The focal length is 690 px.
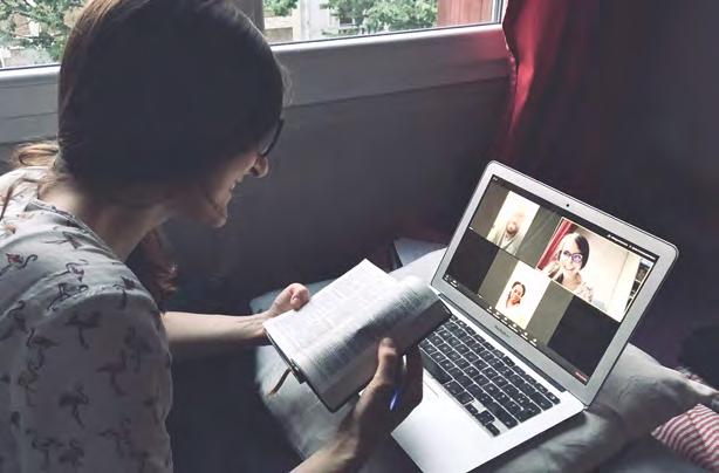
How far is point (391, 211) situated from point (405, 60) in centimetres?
34

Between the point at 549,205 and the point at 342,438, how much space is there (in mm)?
440

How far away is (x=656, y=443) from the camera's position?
0.88 meters

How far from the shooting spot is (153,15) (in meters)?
0.64

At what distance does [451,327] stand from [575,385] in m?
0.21

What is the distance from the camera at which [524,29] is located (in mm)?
1396

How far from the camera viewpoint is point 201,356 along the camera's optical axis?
3.32 ft

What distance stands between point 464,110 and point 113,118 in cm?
102

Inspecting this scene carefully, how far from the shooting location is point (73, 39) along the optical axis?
69cm

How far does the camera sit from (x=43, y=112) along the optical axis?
1145 millimetres

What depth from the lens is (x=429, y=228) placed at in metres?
1.51

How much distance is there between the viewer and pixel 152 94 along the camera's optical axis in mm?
639

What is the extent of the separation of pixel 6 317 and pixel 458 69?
110cm

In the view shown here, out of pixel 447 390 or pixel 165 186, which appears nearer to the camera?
pixel 165 186

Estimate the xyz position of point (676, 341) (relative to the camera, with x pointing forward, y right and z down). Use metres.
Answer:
(1.40, 0.64, 0.21)

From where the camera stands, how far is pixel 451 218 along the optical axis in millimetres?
1623

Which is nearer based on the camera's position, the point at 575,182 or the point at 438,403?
the point at 438,403

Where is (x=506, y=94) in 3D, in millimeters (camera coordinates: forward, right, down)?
(1562, 331, -320)

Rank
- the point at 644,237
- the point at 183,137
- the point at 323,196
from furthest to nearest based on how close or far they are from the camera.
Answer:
1. the point at 323,196
2. the point at 644,237
3. the point at 183,137

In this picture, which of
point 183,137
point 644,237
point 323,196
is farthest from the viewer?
point 323,196

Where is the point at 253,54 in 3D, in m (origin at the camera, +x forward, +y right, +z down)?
(0.68, -0.10, -0.18)

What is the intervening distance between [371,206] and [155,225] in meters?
0.76

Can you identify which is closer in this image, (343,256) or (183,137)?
(183,137)
